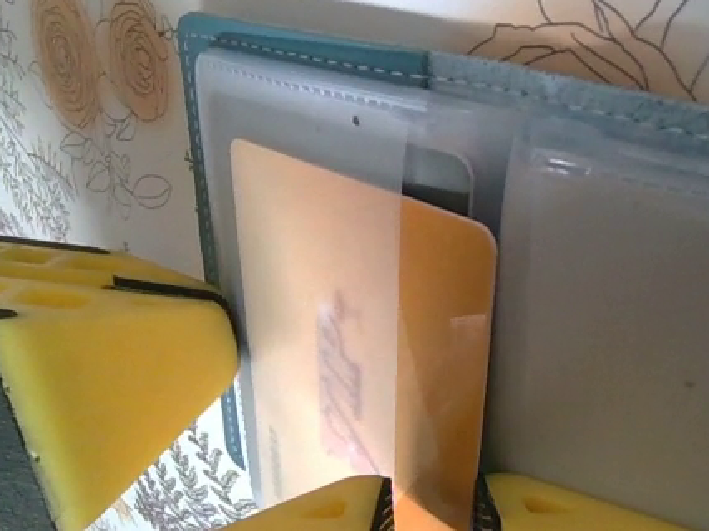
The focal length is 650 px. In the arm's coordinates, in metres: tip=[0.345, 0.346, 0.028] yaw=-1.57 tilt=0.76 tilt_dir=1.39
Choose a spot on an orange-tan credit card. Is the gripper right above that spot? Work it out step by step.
Orange-tan credit card: at (449, 339)
Spot straight below the gripper: (461, 483)
Error right in the picture ≈ -0.003 m
Error up in the picture ≈ 0.023 m
Picture right, in the arm's axes = (cos(yaw), sin(yaw)) = (cos(-1.57), sin(-1.57)) = (0.001, -1.000)
Picture up, in the arm's axes = (-sin(yaw), cos(yaw)) = (1.000, 0.001)
Move = error right * picture right + error up * picture up = -0.003 * (0.001, -1.000) + 0.023 * (1.000, 0.001) = (0.023, 0.003) m
Target = tip + move = (0.345, 0.346) + (0.023, 0.003) = (0.368, 0.349) m
Length of the move = sqrt(0.023^2 + 0.003^2) = 0.023 m
Lined up (within 0.02 m)? 0.023 >= 0.02, so no
